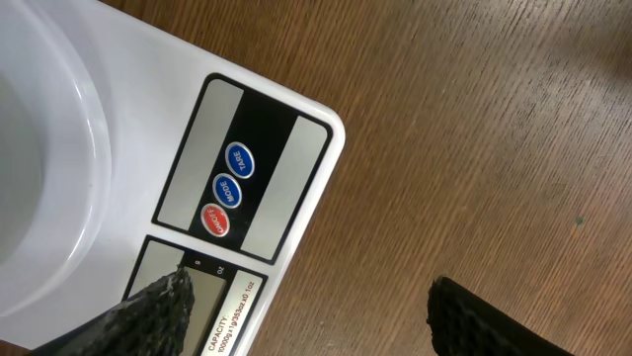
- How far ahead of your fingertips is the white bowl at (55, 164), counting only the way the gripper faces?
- around 3.3 cm
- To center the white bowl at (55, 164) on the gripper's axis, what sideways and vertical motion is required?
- left by 9.2 cm and up by 2.7 cm
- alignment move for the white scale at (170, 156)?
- left by 5.9 cm and up by 2.3 cm
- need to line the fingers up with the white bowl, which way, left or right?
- left
